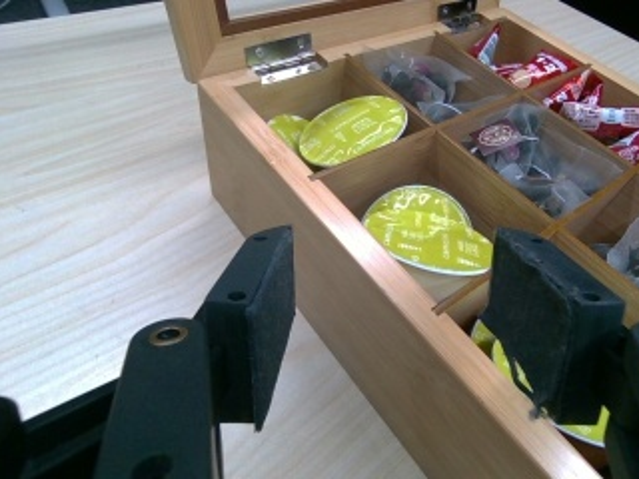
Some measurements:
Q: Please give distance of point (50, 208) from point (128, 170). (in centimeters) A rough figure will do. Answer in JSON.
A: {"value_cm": 5}
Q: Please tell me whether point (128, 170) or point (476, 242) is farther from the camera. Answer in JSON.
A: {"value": "point (128, 170)"}
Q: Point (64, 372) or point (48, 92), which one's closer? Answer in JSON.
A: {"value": "point (64, 372)"}
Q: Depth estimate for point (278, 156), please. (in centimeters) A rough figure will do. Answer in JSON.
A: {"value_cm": 17}
